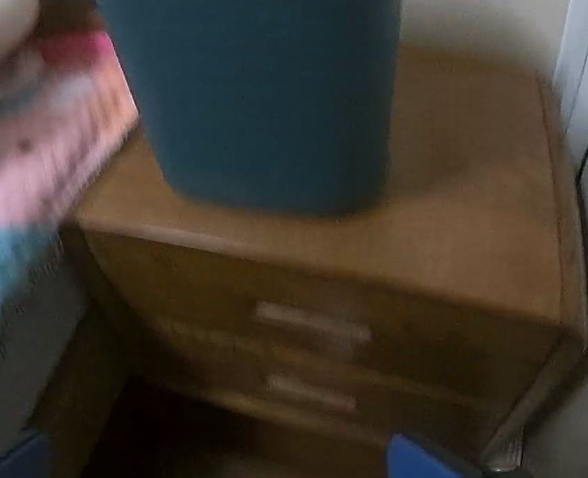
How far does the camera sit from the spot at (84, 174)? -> about 49.1 cm
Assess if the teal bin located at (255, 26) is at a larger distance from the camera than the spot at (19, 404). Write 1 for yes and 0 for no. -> 0
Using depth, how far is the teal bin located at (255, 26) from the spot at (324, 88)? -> about 6.0 cm
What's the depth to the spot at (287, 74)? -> about 31.9 cm
